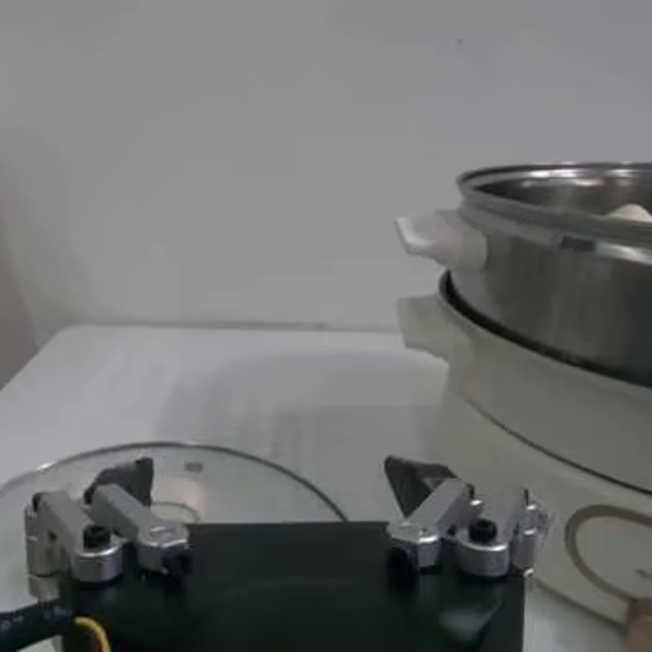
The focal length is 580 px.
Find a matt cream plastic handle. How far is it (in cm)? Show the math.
Pixel: (438, 236)
Edges: (403, 240), (484, 240)
Size in the image = 484 - 403 = 81 px
Real size ≈ 4.5 cm
Depth = focal length · real size / size in the image = 580 · 4.5 / 81 = 32.2 cm
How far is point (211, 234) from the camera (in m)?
0.70
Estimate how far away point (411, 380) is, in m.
0.59
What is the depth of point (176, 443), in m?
0.48
